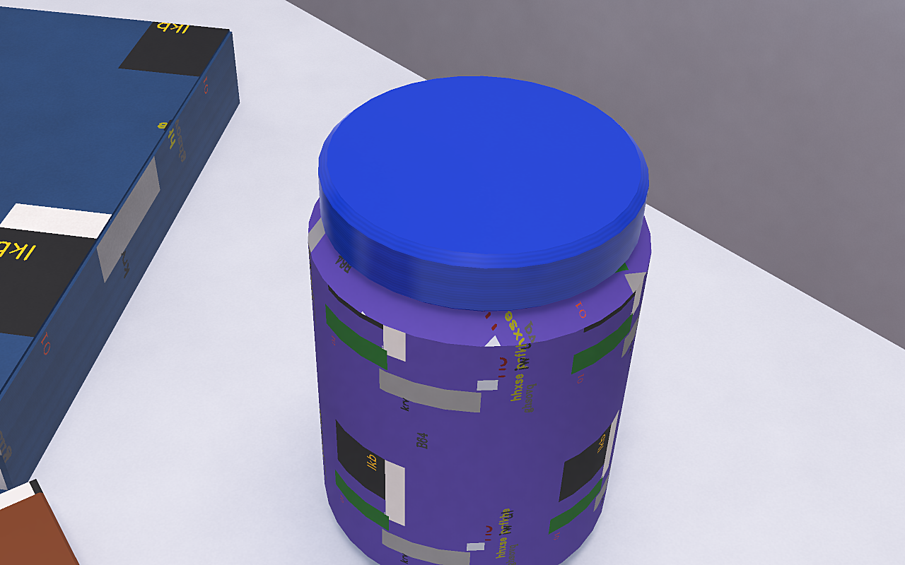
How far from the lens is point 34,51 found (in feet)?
1.391

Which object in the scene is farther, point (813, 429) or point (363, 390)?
point (813, 429)

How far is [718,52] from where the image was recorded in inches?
22.66

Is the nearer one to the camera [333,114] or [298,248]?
[298,248]

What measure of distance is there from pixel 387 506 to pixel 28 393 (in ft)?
0.358

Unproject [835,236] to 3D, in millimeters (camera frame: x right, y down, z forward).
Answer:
(198, -24, 573)

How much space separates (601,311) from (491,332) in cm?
2.5

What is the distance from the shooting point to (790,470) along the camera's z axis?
322 millimetres

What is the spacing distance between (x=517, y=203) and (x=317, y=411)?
0.425 ft

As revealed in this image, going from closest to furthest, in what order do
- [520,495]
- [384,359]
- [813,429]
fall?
[384,359] < [520,495] < [813,429]

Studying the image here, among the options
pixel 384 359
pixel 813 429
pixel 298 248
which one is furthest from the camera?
pixel 298 248

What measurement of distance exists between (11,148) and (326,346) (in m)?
0.180

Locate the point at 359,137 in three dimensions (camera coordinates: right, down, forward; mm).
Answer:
(-21, -32, 246)

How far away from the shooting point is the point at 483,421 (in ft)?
0.787

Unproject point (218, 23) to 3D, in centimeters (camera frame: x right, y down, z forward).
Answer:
(-10.9, -12.0, 51.6)

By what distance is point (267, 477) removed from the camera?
31.4 centimetres

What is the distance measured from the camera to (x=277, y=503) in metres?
0.307

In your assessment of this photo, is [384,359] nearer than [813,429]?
Yes

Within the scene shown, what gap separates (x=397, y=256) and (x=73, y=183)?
0.181 metres

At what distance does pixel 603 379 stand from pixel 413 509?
5.6cm

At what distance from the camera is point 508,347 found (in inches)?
8.89

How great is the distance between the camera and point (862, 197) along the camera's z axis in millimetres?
551

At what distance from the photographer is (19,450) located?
0.302 meters
